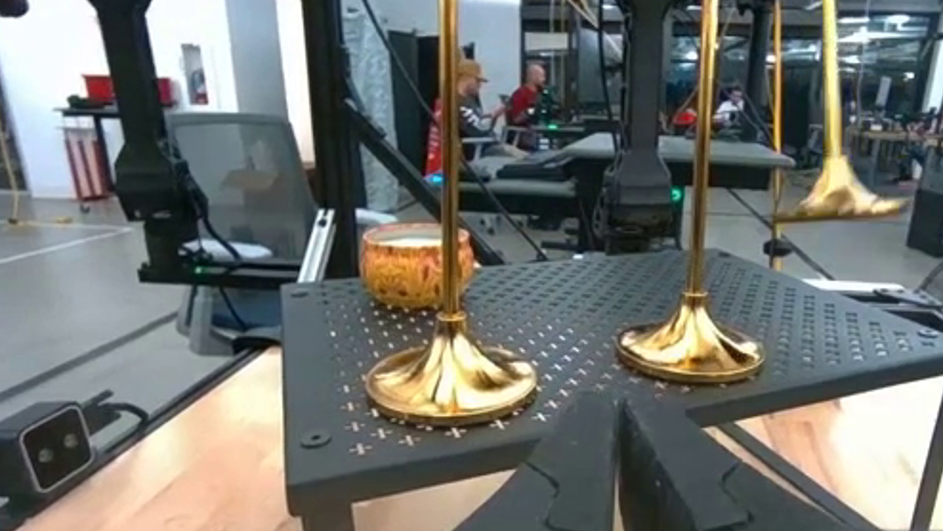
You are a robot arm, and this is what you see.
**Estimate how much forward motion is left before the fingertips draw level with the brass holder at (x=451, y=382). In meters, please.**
0.107

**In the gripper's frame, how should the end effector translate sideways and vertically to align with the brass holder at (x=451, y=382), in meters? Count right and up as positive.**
[-0.050, -0.051]

